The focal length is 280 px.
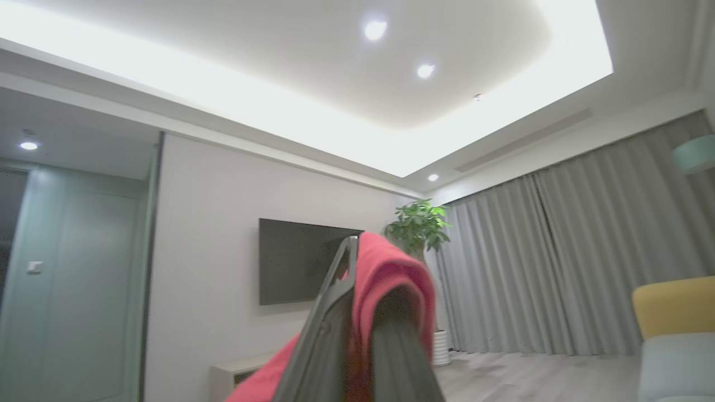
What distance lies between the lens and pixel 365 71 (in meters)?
2.182

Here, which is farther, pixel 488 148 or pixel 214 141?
pixel 488 148

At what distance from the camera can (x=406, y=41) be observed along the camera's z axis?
6.375ft

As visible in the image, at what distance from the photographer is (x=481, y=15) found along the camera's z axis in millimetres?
1777

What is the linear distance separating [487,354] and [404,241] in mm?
1607

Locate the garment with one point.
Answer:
(391,273)

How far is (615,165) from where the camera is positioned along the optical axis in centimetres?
263.7

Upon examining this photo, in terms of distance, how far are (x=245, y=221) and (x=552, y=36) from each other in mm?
2736

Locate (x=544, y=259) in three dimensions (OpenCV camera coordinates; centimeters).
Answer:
(205.3, 38.9, 300.5)

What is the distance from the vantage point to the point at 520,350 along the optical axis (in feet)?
9.972

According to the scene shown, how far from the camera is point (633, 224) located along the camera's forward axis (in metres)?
2.491

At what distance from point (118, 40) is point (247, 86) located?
83.9cm

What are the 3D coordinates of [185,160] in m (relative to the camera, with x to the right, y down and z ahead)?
(-1.346, -0.498, 2.136)

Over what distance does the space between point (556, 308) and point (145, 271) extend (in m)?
3.667

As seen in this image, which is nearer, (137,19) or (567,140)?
(137,19)

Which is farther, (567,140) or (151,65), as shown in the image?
(567,140)

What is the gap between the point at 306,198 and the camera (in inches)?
109.43

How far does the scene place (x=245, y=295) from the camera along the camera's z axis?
2129 mm
